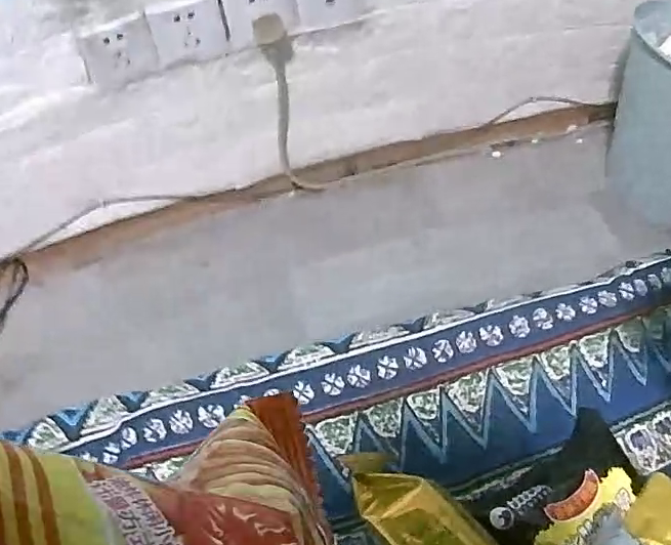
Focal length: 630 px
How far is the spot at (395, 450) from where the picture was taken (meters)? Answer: I'd say 0.283 meters.
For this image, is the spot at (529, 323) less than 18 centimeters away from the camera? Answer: no
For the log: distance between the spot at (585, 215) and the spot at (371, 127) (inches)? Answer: About 13.3 inches apart.
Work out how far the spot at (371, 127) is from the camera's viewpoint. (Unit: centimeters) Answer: 90.5 centimeters or so.
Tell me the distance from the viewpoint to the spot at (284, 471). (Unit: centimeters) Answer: The depth is 10.9 centimeters.
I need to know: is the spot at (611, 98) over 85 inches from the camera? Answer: no
